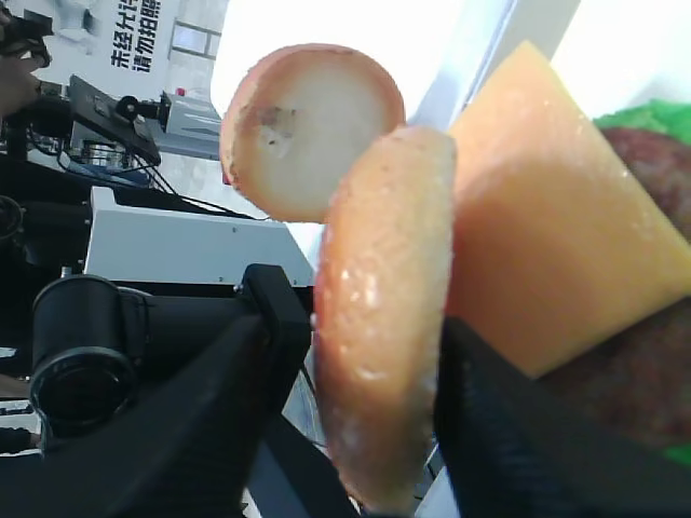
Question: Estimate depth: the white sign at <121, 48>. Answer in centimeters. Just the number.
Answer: 248.6

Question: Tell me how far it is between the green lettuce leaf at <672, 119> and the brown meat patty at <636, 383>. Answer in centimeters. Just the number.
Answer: 7.4

